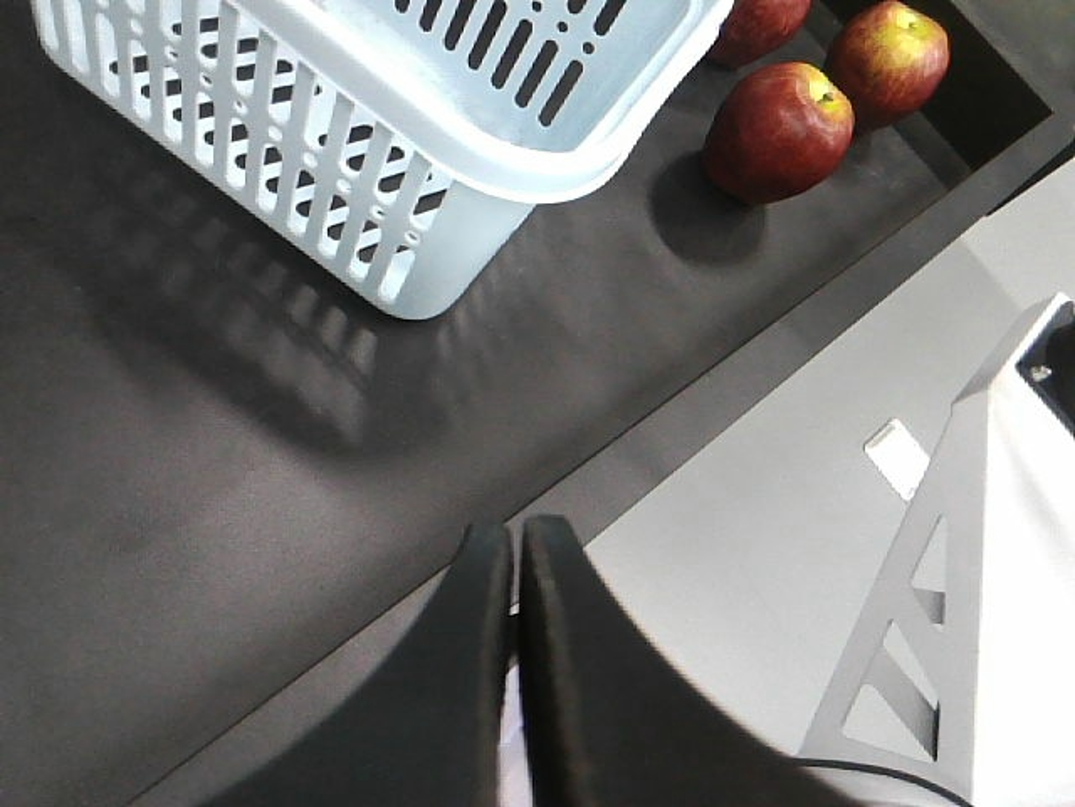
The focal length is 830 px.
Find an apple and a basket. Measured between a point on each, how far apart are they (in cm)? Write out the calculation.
Apple: at (781, 130), depth ~ 47.0 cm
Basket: at (393, 133), depth ~ 26.6 cm
Difference across the image ~ 19.6 cm
Depth difference = 47.0 - 26.6 = 20.4 cm
Total distance = sqrt(difference across the image**2 + depth difference**2) = sqrt(19.6**2 + 20.4**2) = 28.3 cm
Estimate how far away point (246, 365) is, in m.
0.36
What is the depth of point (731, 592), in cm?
127.4
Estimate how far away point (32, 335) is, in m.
0.33
